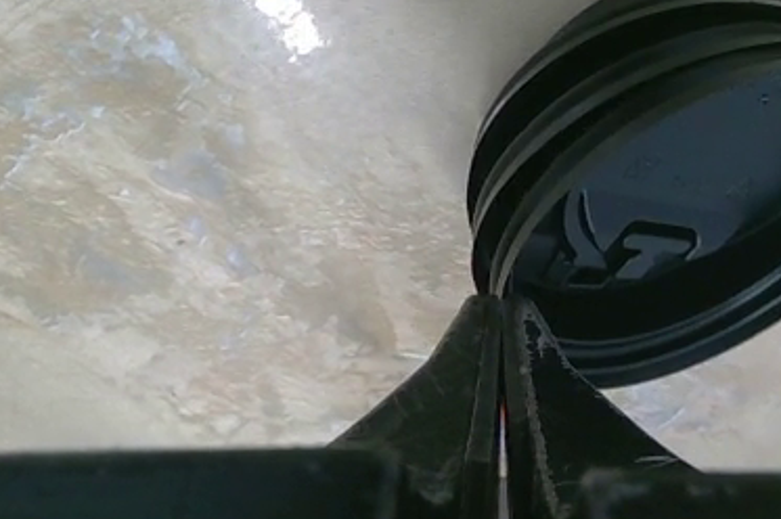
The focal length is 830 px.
**Question:** Test item: indicate whether the black lid at (704, 189) is located left or right of the gripper.
**Answer:** Right.

**Question:** how far ahead along the gripper direction is the black lid at (704, 189)
Roughly is fine. Write numbers in words.
**Answer:** Four centimetres.

